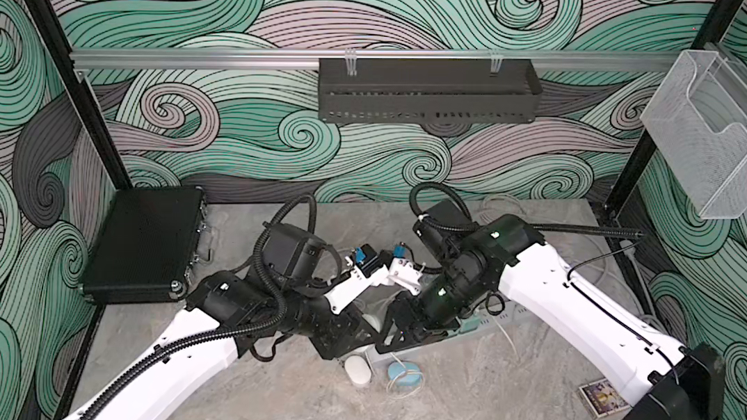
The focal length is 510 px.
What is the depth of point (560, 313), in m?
0.525
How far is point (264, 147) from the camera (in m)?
1.160
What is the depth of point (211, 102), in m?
1.068
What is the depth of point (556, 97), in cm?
104.8
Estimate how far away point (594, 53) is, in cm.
97.4
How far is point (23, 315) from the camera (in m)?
0.865
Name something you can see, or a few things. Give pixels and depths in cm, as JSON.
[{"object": "white earbud case", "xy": [357, 370], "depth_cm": 93.4}, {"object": "black carbon-pattern briefcase", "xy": [146, 243], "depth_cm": 109.0}]
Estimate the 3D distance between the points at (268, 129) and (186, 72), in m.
0.202
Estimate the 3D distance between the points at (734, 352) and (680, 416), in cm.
60.9
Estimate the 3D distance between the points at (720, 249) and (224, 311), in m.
0.911
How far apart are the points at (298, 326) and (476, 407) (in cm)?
46.0
